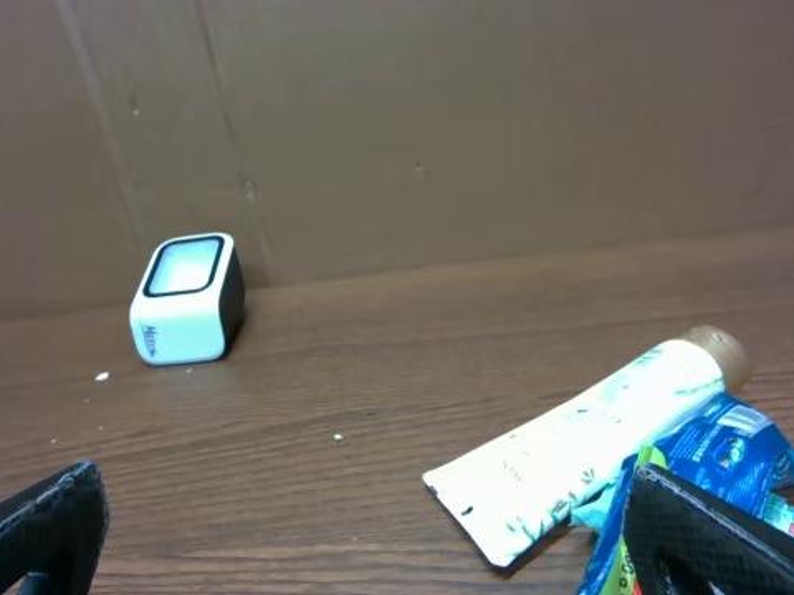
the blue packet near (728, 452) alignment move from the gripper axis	right 17 centimetres and down 10 centimetres
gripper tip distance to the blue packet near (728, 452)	24 centimetres
